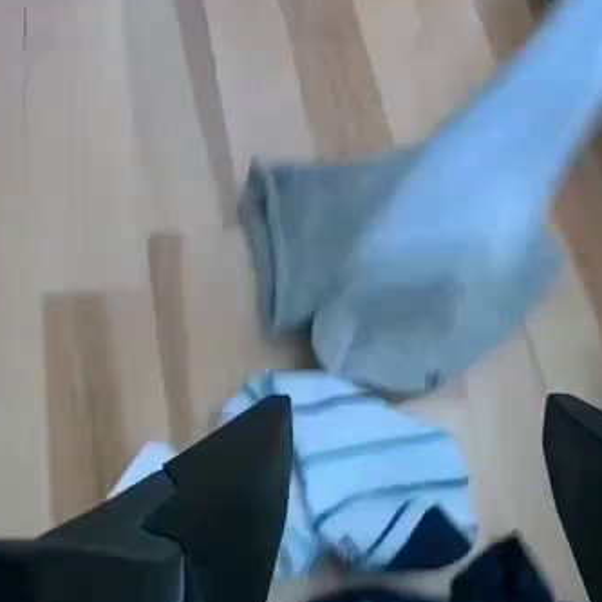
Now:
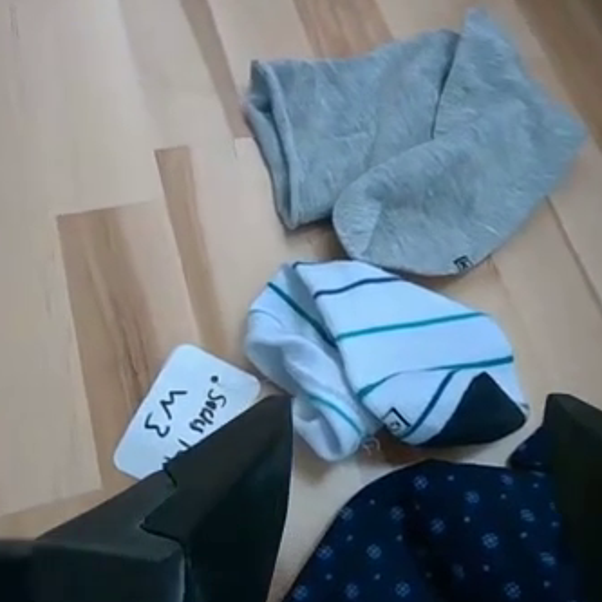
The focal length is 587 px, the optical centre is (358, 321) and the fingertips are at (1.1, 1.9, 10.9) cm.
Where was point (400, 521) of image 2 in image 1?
out of view
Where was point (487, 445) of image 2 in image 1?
[434, 570]
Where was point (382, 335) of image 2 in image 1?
[347, 456]
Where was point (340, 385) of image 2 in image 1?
[300, 508]
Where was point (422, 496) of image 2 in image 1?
out of view
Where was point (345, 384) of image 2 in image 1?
[305, 507]
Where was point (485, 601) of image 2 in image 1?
out of view
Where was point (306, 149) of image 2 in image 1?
[295, 256]
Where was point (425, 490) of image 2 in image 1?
out of view
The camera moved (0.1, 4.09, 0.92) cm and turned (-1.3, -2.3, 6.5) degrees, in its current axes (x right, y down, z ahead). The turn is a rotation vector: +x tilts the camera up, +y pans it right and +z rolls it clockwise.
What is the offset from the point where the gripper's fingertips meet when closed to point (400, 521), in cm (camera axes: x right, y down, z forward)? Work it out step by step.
Same point in image 1: out of view, so can't triangulate
Estimated depth ≈ 20.1 cm
Right of the camera = (x - centre x) · depth / focal length = (400 - 358) · 20.1 / 587 = 1.4 cm
Down from the camera = (y - centre y) · depth / focal length = (521 - 321) · 20.1 / 587 = 6.8 cm
From the fingertips = (right, down, depth) - fingertips = (1.4, 6.8, 20.1) - (1.1, 1.9, 10.9) = (0.3, 4.9, 9.2) cm
Is that point where the fingertips would close? no
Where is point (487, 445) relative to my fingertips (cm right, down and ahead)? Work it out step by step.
Same point in image 1: (434, 570)
Lens distortion: small
Without the rotation = (434, 570) rotated by (1.3, 2.3, -6.5) degrees = (484, 545)
Disparity in y = 545 - 445 = 100 px
Pixels from centre = 545 - 321 = 224 px
Depth = (focal length · move down - pixels from centre · move ahead) / disparity = (587 · 4.09 - 224 · 0.92) / 100 = (2400.83 - 206.08) / 100 = 2194.75 / 100 = 21.9 cm
Right of the camera = (x - centre x) · depth / focal length = (487 - 358) · 21.9 / 587 = 4.8 cm
Down from the camera = (y - centre y) · depth / focal length = (445 - 321) · 21.9 / 587 = 4.6 cm
From the fingertips = (right, down, depth) - fingertips = (4.8, 4.6, 21.9) - (1.1, 1.9, 10.9) = (3.7, 2.7, 11.0) cm
Is that point where the fingertips would close? no
